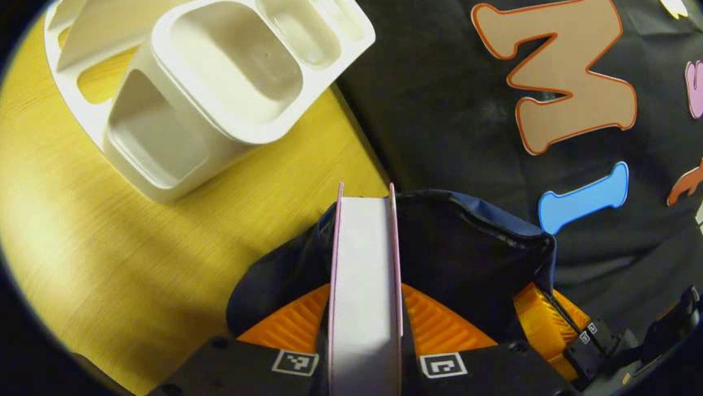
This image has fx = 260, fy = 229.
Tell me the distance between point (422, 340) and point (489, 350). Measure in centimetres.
3.0

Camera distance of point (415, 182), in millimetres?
630

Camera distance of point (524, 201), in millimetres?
558

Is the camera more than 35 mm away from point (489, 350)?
yep

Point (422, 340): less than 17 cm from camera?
yep

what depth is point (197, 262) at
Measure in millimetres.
200

